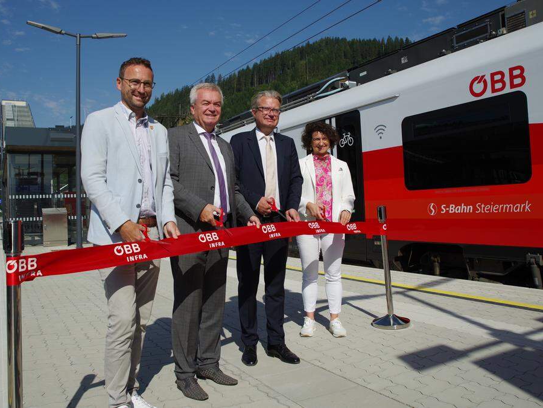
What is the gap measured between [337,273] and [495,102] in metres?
3.10

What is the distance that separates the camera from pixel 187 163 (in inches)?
123

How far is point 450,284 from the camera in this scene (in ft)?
19.6

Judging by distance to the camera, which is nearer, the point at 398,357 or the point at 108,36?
the point at 398,357

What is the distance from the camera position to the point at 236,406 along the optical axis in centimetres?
265

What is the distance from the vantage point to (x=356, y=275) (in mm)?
7048

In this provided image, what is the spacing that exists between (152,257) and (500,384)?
2.39 meters

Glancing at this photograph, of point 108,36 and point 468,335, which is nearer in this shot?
point 468,335

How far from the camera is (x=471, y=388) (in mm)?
2850

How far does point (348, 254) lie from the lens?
772cm

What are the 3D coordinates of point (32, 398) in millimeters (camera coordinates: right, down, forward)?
(-1561, 1264, 2746)

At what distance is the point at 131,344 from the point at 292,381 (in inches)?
46.1

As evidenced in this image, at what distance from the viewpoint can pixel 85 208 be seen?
17625 mm

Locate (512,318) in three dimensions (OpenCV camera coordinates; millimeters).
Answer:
(2374, 1127, 4415)

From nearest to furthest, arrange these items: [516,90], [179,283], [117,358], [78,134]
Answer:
[117,358], [179,283], [516,90], [78,134]

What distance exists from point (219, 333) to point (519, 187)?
3966mm

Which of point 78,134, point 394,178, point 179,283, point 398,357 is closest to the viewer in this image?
point 179,283

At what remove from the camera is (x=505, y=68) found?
5373 millimetres

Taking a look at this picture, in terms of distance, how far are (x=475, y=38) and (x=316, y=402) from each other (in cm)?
545

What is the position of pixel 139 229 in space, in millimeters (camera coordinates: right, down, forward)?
(-751, 147, 2416)

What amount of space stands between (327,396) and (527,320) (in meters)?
2.61

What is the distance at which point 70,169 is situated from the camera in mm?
18781

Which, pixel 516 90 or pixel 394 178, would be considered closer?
pixel 516 90
